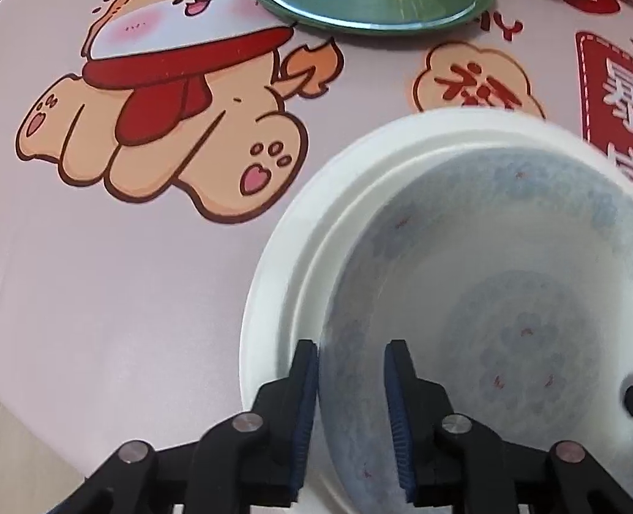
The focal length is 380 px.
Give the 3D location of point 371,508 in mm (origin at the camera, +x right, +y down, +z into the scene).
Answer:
(18, 88, 110)

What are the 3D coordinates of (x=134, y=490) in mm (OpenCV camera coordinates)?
(-36, 45, 56)

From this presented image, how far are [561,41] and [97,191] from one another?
32.0 cm

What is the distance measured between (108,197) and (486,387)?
0.204m

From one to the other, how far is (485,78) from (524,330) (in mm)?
145

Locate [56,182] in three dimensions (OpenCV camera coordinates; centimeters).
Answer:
(-15.4, -4.3, 17.9)

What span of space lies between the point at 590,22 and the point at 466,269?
27.0 cm

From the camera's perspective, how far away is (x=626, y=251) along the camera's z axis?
0.453 feet

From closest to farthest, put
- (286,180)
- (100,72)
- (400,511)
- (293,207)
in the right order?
(400,511)
(293,207)
(286,180)
(100,72)

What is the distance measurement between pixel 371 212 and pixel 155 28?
20.3 centimetres

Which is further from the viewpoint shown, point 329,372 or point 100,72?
point 100,72

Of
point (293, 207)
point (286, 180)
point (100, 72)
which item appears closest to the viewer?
point (293, 207)

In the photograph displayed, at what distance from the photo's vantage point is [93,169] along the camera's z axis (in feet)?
0.590

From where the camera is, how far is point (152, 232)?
0.169m

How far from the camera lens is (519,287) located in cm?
14.9

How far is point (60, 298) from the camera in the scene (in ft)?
0.531

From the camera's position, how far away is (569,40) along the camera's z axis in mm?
200

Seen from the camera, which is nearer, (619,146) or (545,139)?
(545,139)

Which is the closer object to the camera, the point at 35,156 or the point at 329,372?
the point at 329,372

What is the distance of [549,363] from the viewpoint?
142 millimetres

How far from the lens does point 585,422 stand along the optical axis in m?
0.130

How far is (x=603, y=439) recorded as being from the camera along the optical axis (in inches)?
4.87

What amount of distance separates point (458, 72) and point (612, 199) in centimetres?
11.2
